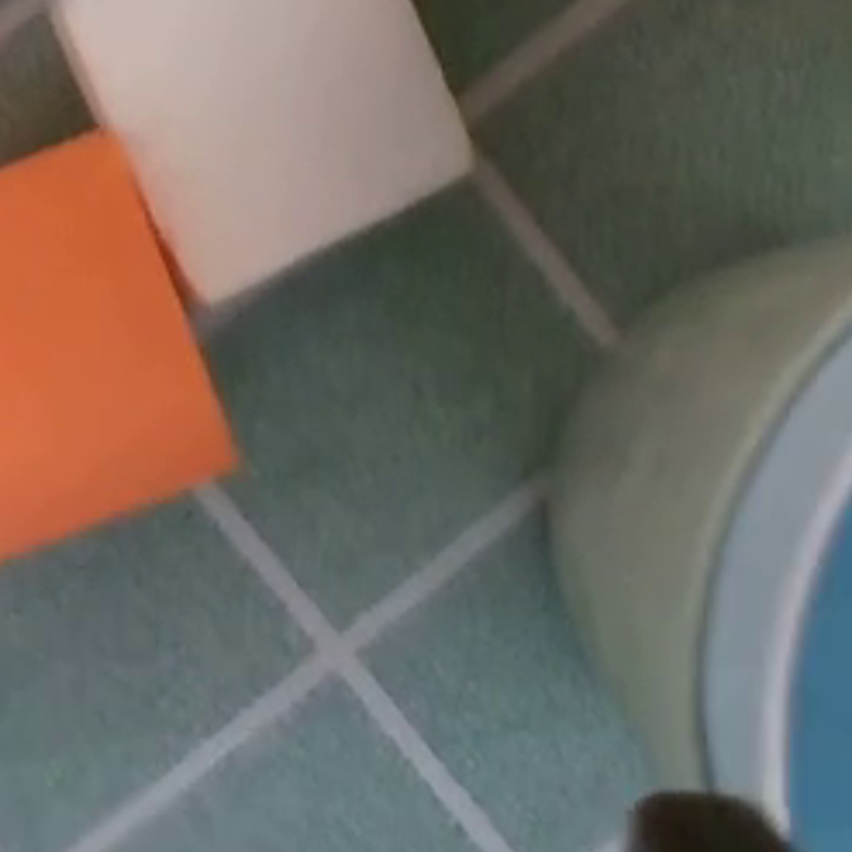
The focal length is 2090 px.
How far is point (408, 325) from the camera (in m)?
0.249
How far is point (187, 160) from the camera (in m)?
0.213
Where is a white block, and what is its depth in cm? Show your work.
Pixel: (260, 70)
Edge pixels: (129, 154), (416, 10)
Size in the image = √((416 − 129)² + (154 − 10)²) = 321 px
True size ≈ 3.4 cm
Depth = focal length × true size ÷ size in the image = 2090 × 3.4 ÷ 321 = 22.1 cm
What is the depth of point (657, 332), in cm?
22.7
